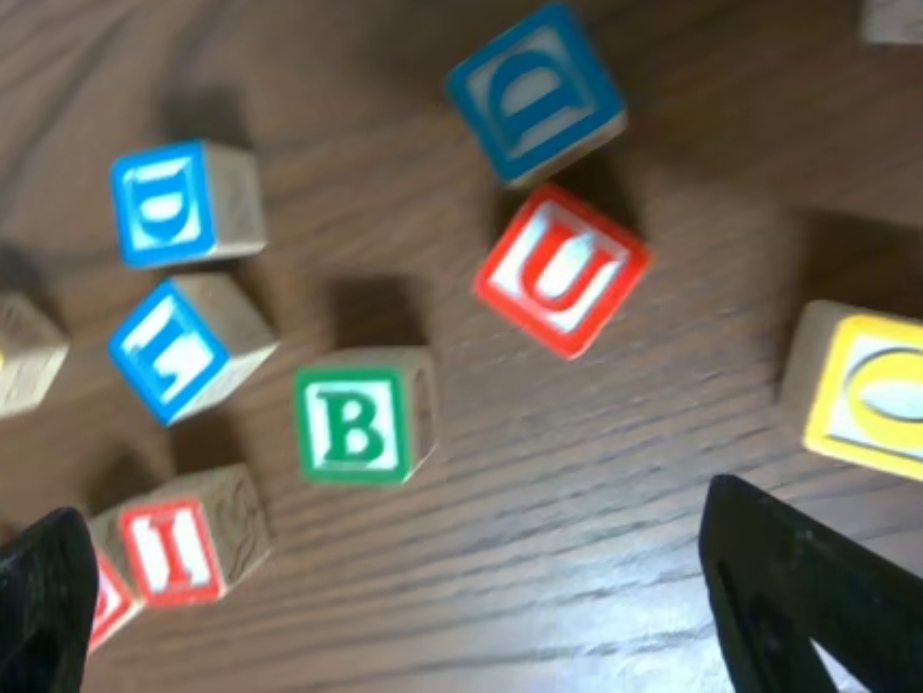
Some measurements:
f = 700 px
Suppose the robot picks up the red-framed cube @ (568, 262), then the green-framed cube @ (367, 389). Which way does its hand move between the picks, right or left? left
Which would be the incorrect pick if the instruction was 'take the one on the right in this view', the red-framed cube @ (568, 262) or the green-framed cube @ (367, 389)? the green-framed cube
